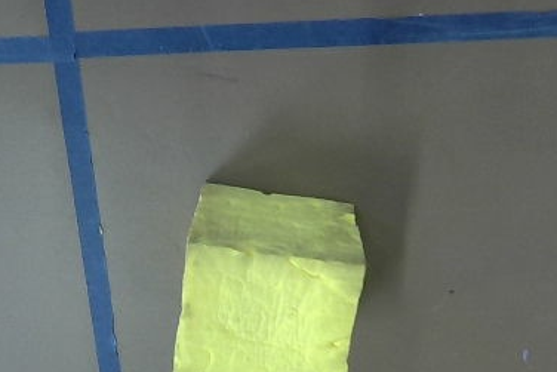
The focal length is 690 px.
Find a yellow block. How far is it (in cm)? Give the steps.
Position in the image: (271, 316)
Edge pixels: (182, 284), (357, 308)
Apparent size = √((357 − 182)² + (308 − 284)²) = 177 px
Actual size ≈ 5.9 cm
Distance from the camera = focal length × actual size ÷ apparent size = 690 × 5.9 ÷ 177 = 23.0 cm
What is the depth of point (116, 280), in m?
0.30
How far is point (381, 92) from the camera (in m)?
0.26
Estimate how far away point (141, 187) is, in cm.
28.2
